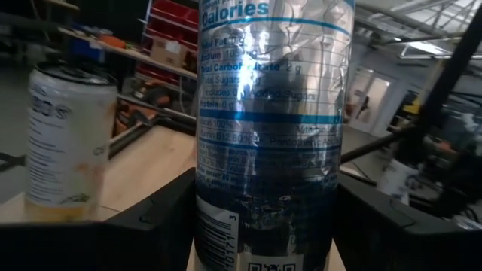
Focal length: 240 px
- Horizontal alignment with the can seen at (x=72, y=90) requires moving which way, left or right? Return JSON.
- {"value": "left"}
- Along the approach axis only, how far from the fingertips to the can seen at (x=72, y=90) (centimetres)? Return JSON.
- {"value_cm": 7.2}
